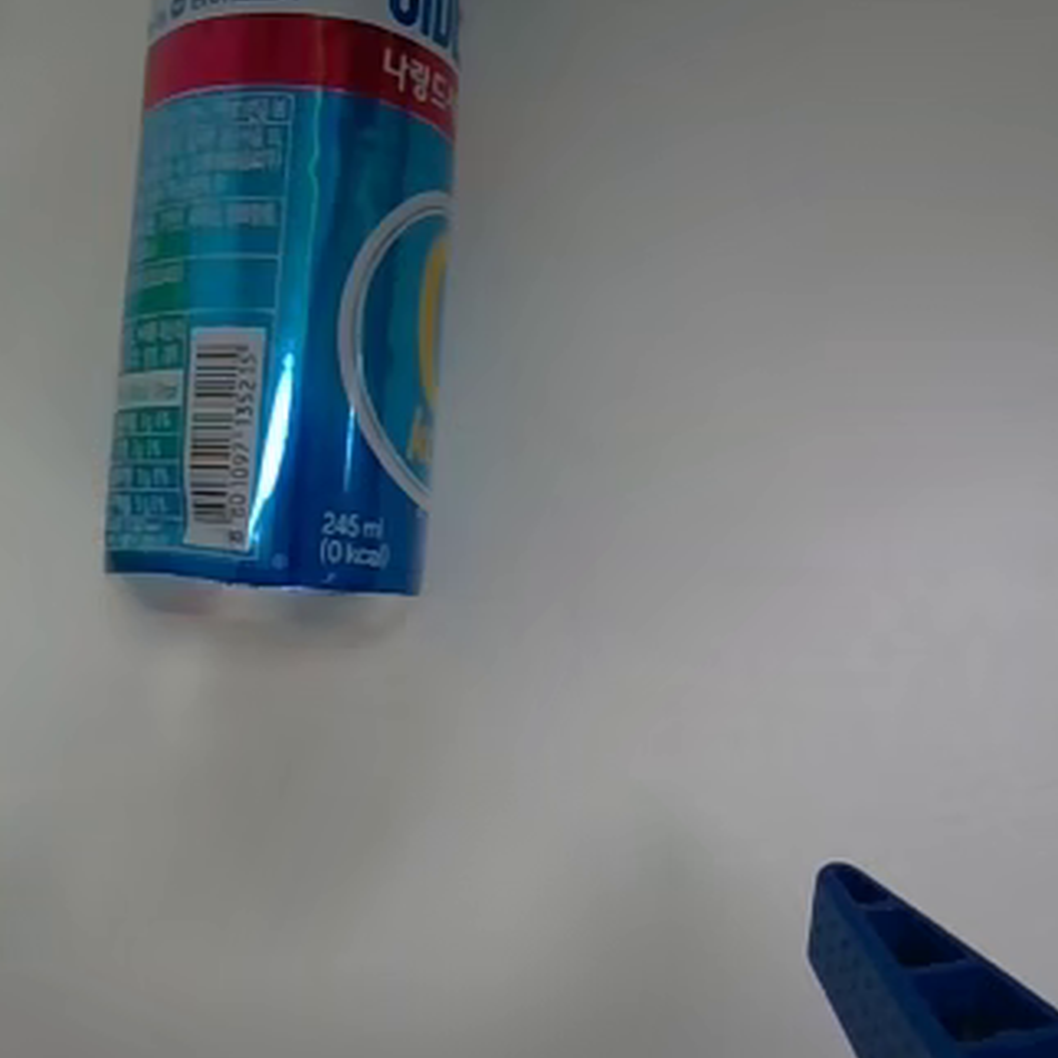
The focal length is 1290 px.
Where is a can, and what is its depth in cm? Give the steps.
Pixel: (286, 286)
Edges: (143, 156), (450, 182)
Size in pixels = √((450 - 143)² + (182 - 156)²) = 308 px
Actual size ≈ 4.9 cm
Depth = focal length × actual size / size in pixels = 1290 × 4.9 / 308 = 20.5 cm
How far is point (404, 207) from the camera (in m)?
0.20
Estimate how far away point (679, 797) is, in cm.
22.2
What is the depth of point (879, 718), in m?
0.21
